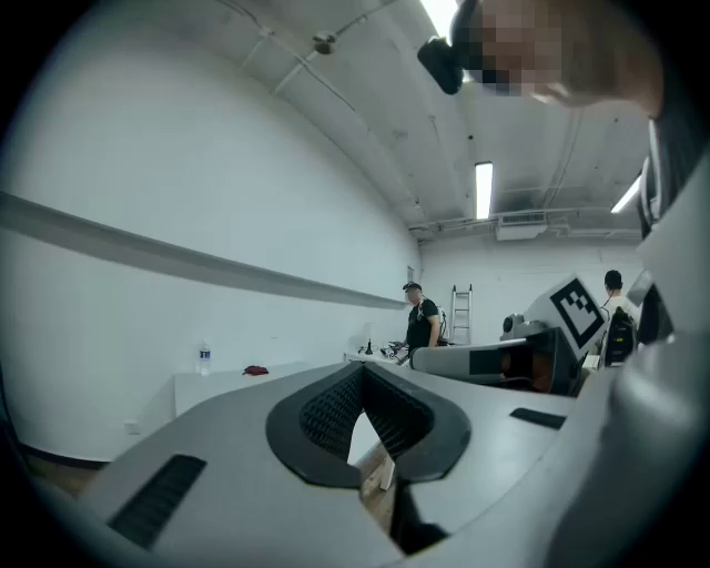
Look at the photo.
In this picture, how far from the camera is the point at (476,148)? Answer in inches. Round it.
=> I'd estimate 57 inches.
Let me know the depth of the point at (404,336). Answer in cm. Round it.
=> Roughly 312 centimetres.
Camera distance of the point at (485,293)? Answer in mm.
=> Somewhere near 2916 millimetres.
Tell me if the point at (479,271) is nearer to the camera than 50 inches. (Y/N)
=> N
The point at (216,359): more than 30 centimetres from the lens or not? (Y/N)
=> Y
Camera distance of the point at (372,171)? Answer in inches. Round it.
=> 78 inches or so.
